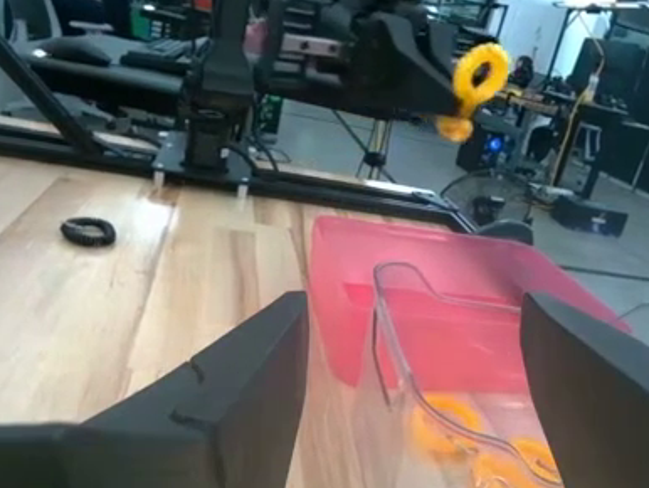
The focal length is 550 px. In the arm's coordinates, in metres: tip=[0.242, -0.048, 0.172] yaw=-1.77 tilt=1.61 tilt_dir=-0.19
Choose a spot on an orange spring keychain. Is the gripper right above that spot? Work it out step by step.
Orange spring keychain: pixel (486, 56)
Going straight down, the gripper lands: below the image
Error right in the image ≈ 0.042 m
Error up in the image ≈ 0.213 m
Image right, in the arm's axes = (cos(yaw), sin(yaw)) = (cos(-1.77), sin(-1.77)) = (-0.198, -0.980)
Image up, in the arm's axes = (-sin(yaw), cos(yaw)) = (0.980, -0.198)
Move = error right · image right + error up · image up = 0.042 · (-0.198, -0.980) + 0.213 · (0.980, -0.198) = (0.200, -0.083) m
Target = tip + move = (0.242, -0.048) + (0.200, -0.083) = (0.442, -0.131) m
Distance to move = √(0.200² + (-0.083)²) = 0.217 m
Lined up (within 0.02 m)? 0.217 ≥ 0.02, so no
